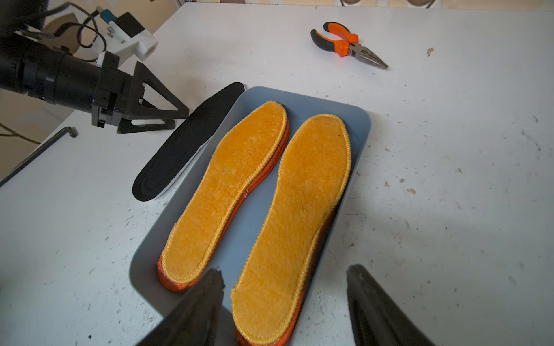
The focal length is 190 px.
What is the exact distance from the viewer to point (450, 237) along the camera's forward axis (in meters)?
0.19

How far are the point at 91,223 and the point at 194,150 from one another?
0.599 ft

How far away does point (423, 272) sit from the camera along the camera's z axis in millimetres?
183

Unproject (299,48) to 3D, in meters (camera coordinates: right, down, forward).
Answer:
(0.035, -0.216, 0.371)

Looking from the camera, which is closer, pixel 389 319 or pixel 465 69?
pixel 389 319

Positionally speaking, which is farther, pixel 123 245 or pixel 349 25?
pixel 349 25

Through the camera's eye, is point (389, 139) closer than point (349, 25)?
Yes

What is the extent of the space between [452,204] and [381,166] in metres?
0.07

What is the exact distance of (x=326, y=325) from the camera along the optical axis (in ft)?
0.60

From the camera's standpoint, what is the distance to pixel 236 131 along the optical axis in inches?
10.50

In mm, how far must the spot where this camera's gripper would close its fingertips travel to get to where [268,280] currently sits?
99

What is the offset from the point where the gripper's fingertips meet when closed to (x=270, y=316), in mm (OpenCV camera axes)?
(-10, 71, 76)

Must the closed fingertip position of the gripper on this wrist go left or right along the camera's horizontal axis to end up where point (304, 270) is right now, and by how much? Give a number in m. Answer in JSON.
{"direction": "right", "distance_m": 0.021}

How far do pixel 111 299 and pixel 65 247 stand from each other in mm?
126

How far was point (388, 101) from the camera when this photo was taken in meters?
0.28

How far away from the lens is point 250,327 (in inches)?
6.69

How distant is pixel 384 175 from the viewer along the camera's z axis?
9.09 inches

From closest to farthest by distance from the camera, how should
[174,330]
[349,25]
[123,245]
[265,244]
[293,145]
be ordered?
[174,330], [265,244], [293,145], [123,245], [349,25]

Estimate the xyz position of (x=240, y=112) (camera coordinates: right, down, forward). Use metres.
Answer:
(-0.060, -0.079, 0.286)

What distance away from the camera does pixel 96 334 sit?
221mm

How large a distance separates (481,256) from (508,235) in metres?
0.03

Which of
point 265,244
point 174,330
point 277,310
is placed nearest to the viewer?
point 174,330

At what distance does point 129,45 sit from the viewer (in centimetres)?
27.7

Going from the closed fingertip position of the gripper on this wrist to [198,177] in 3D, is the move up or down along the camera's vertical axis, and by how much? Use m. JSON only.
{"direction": "up", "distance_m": 0.041}

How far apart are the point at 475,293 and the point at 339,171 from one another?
0.497 ft

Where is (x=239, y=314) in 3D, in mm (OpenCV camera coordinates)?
(-38, 123, 176)

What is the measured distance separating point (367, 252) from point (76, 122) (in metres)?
0.61
